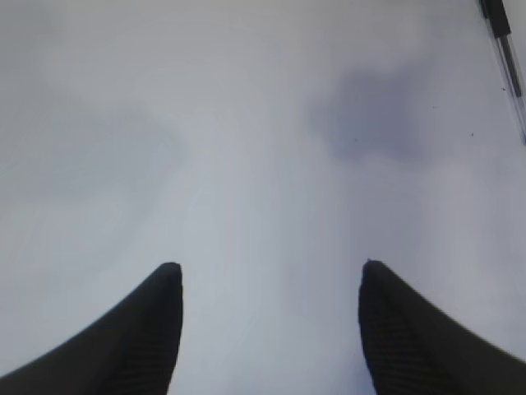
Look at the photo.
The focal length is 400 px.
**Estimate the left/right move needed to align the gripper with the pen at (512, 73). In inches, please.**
7.0 in right

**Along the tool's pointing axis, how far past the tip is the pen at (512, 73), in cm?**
20.7 cm

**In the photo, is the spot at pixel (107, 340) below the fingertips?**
yes

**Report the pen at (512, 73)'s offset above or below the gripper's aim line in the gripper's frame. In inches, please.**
1.6 in up

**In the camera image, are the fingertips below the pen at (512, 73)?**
yes

